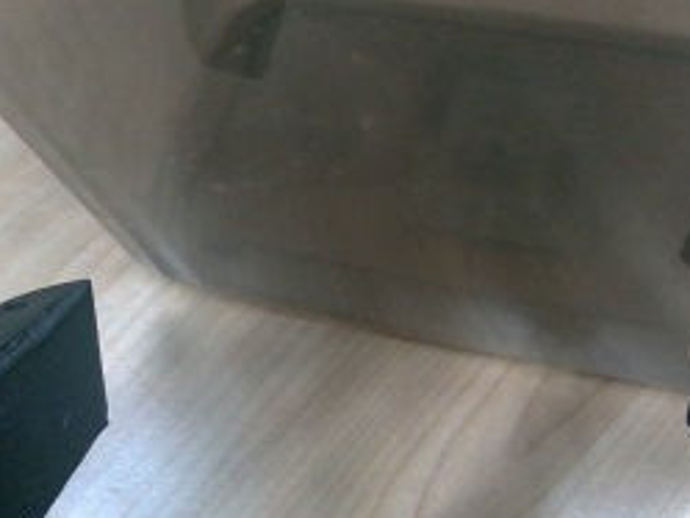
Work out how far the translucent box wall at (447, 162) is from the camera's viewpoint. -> 9.0 cm
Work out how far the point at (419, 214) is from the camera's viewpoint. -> 10.3 cm
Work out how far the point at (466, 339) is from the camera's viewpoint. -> 14.1 cm
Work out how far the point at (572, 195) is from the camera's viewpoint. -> 8.0 cm
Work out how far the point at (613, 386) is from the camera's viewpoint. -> 14.1 cm
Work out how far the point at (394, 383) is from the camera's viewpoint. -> 14.3 cm
